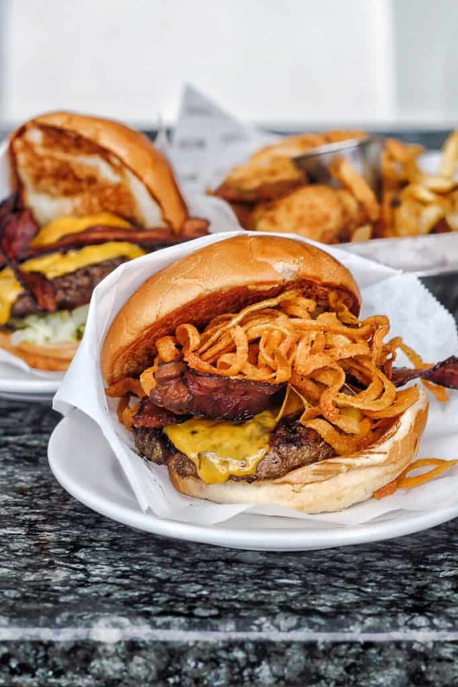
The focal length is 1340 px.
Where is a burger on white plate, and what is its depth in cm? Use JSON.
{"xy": [266, 378], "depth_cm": 47.7}
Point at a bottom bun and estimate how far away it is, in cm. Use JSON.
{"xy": [326, 474], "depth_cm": 47.2}
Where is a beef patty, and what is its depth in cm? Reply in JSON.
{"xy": [270, 467], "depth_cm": 47.2}
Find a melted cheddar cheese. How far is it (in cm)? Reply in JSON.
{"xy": [224, 445], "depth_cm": 47.6}
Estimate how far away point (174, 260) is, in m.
0.515
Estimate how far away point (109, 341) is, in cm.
50.8
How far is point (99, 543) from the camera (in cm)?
45.8
